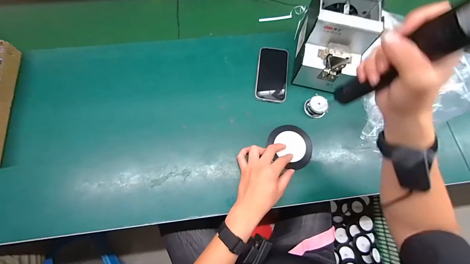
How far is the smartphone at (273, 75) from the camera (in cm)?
49.9
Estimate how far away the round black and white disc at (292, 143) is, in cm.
44.4
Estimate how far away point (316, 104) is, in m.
0.453
